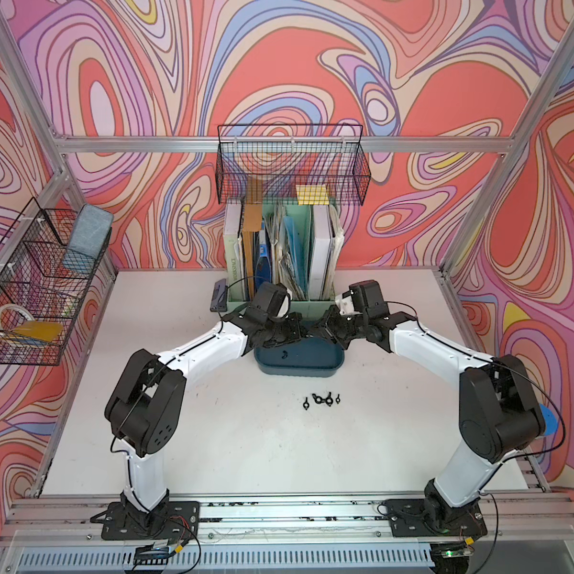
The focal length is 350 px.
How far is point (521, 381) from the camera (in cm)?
47.3
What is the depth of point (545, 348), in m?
0.829
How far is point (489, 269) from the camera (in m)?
1.039
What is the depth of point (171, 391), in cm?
48.2
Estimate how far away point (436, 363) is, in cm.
57.3
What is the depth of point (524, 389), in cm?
49.1
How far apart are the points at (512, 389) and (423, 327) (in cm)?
16.6
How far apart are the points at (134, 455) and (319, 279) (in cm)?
69.8
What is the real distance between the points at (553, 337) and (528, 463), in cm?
31.1
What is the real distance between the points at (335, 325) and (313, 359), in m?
0.211
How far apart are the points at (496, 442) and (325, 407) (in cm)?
47.5
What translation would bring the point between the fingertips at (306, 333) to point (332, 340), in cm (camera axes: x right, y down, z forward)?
5.6, 1.2, -5.3
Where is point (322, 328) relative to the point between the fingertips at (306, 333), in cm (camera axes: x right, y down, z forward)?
2.6, -2.0, -8.5
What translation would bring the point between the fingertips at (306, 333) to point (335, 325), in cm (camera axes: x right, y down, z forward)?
5.8, -2.6, -8.0
